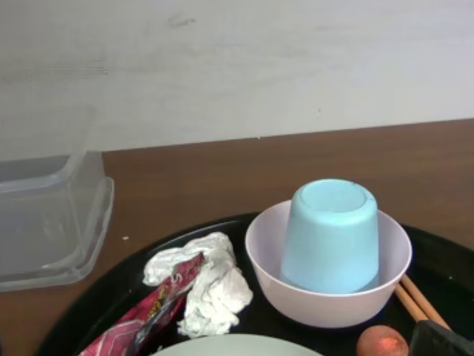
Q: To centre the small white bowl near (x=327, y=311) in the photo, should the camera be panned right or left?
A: Right.
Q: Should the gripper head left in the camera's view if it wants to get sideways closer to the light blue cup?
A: No.
